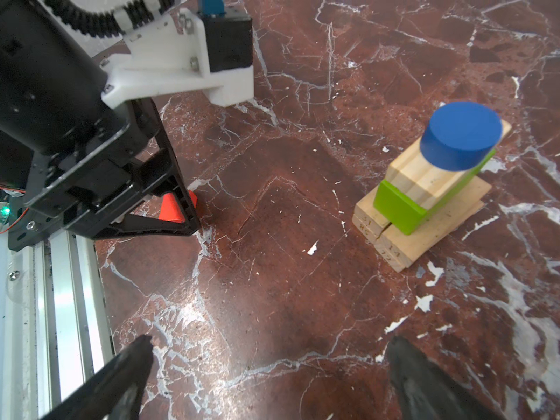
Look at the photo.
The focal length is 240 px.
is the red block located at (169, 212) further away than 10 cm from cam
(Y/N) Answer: Y
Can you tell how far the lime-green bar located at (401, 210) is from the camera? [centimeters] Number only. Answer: 14.9
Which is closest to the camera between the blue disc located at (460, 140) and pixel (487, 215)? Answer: blue disc located at (460, 140)
